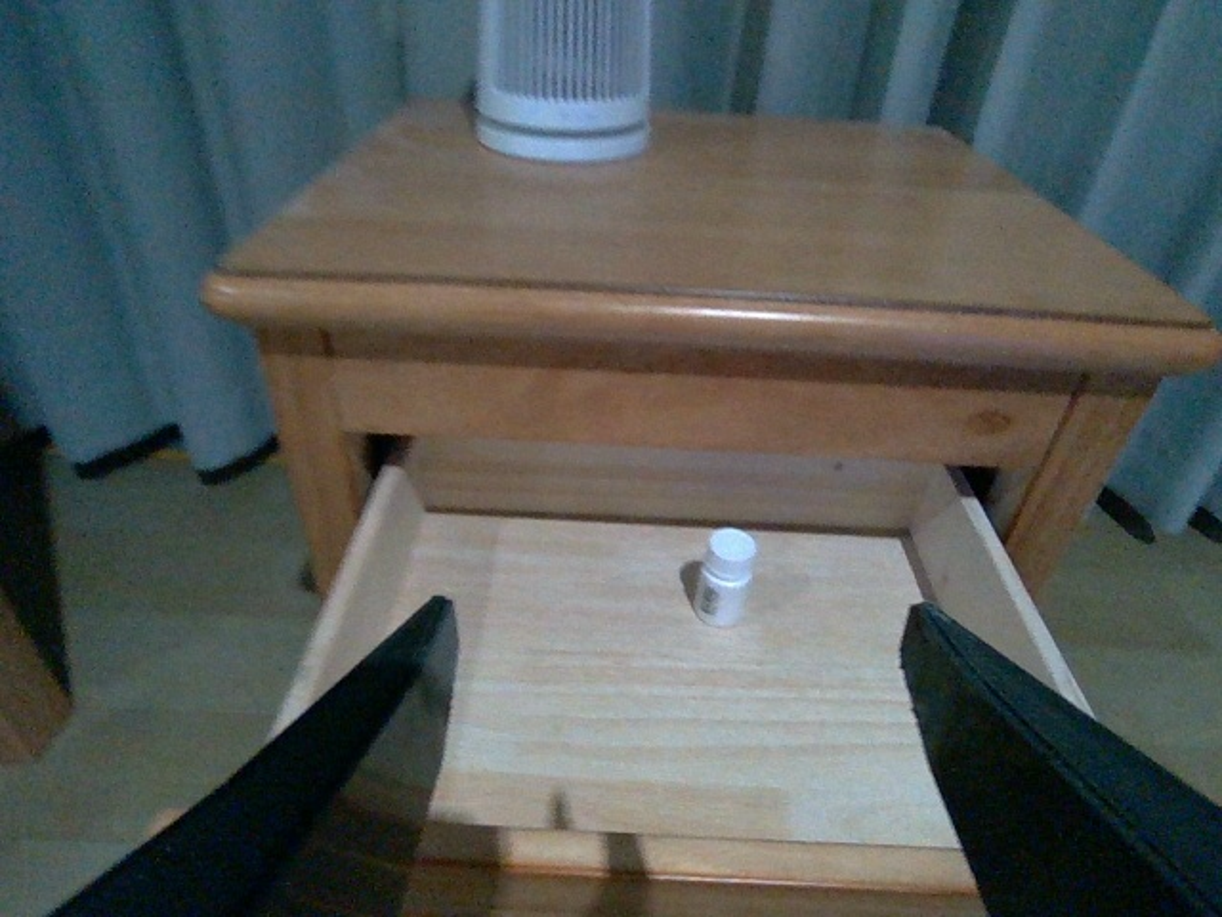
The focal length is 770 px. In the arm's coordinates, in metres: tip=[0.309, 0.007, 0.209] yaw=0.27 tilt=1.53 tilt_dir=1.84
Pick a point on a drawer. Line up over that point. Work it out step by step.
Drawer: pixel (384, 575)
Going straight down, the gripper lands: below the image
Offset right in the image ≈ -0.118 m
Offset up in the image ≈ 0.248 m
Image right, in the arm's axes = (cos(yaw), sin(yaw)) = (cos(0.27), sin(0.27)) = (0.964, 0.267)
Image up, in the arm's axes = (-sin(yaw), cos(yaw)) = (-0.267, 0.964)
Move = offset right × image right + offset up × image up = -0.118 × (0.964, 0.267) + 0.248 × (-0.267, 0.964) = (-0.180, 0.208) m
Goal = tip + move = (0.309, 0.007) + (-0.180, 0.208) = (0.129, 0.215) m
Distance to move = √((-0.180)² + 0.208²) = 0.275 m
Lined up before the move (within 0.02 m)? 0.275 ≥ 0.02, so no
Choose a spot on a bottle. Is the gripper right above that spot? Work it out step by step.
Bottle: pixel (724, 575)
Going straight down, the gripper lands: below the image
Offset right in the image ≈ 0.066 m
Offset up in the image ≈ 0.241 m
Image right, in the arm's axes = (cos(yaw), sin(yaw)) = (cos(0.27), sin(0.27)) = (0.964, 0.267)
Image up, in the arm's axes = (-sin(yaw), cos(yaw)) = (-0.267, 0.964)
Move = offset right × image right + offset up × image up = 0.066 × (0.964, 0.267) + 0.241 × (-0.267, 0.964) = (-0.001, 0.250) m
Goal = tip + move = (0.309, 0.007) + (-0.001, 0.250) = (0.308, 0.257) m
Distance to move = √((-0.001)² + 0.250²) = 0.250 m
Lined up (within 0.02 m)? 0.250 ≥ 0.02, so no
